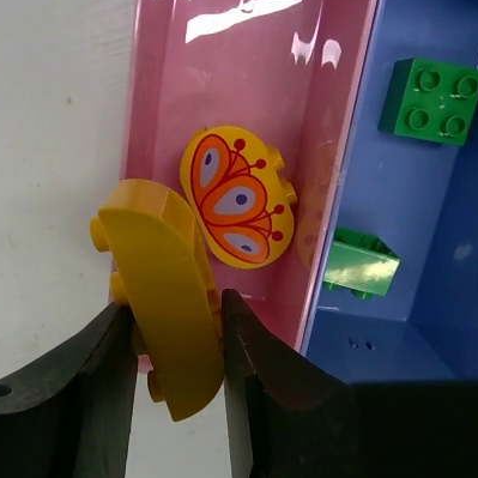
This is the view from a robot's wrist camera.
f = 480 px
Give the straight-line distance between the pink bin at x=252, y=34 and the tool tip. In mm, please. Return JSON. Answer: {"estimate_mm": 131}
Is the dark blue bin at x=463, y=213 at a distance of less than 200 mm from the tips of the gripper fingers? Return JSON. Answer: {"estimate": true}
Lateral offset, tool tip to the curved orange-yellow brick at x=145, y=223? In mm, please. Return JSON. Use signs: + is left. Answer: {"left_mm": 7}
